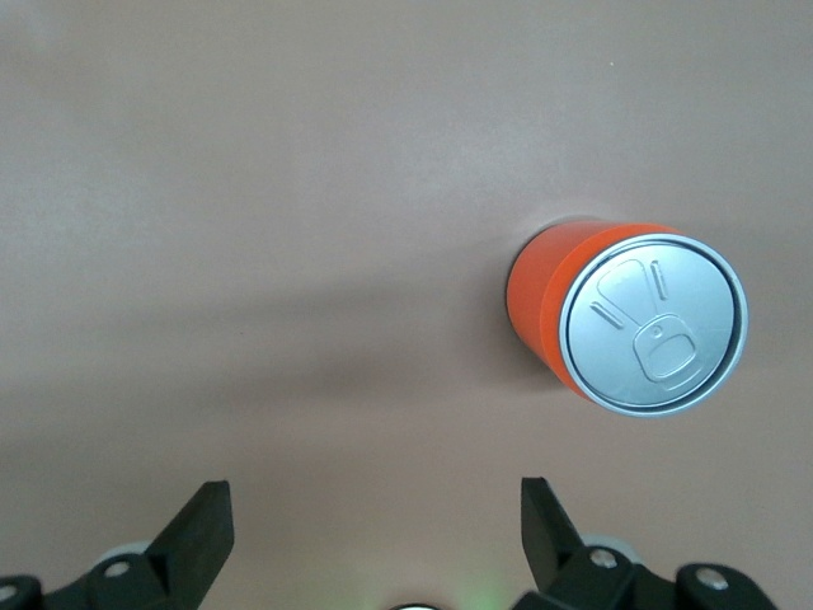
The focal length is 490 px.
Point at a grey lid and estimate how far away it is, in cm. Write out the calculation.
Pixel: (653, 324)
Edges: (585, 393), (720, 258)
Size in pixels = √((720 - 585)² + (393 - 258)²) = 191 px
Physical size ≈ 16.3 cm
Depth = focal length · physical size / size in pixels = 490 · 16.3 / 191 = 41.8 cm
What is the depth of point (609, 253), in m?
0.42
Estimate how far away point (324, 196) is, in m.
0.61
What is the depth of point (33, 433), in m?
0.68
